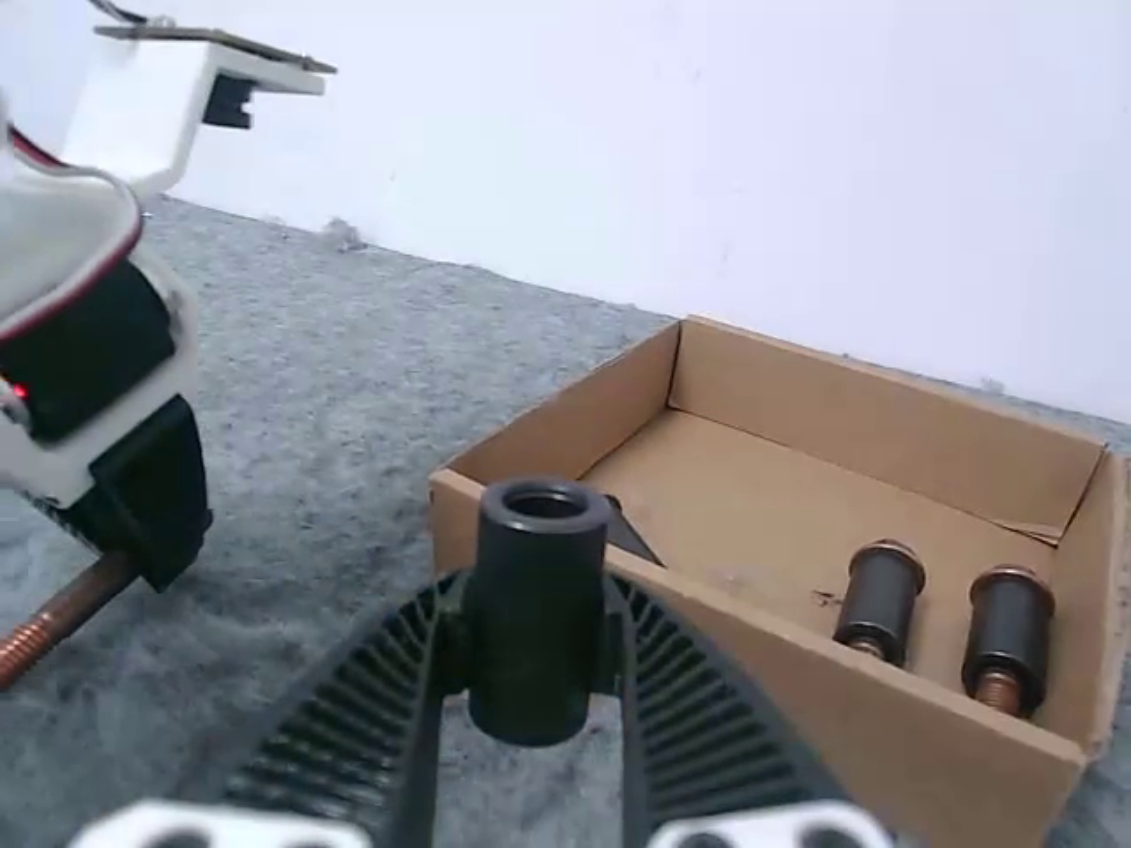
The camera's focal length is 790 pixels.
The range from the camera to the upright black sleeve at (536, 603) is 0.10 metres.
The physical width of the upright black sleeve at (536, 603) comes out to 0.02 metres.
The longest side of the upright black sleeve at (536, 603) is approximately 0.04 metres.
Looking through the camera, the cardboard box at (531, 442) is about 0.25 metres away.
